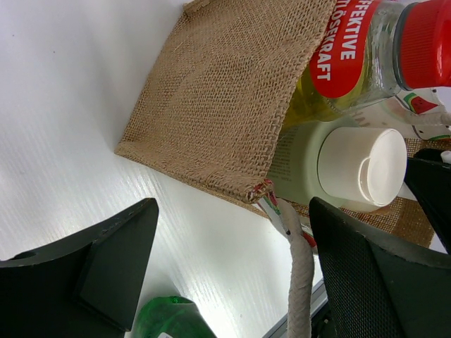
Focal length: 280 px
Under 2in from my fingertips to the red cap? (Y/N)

N

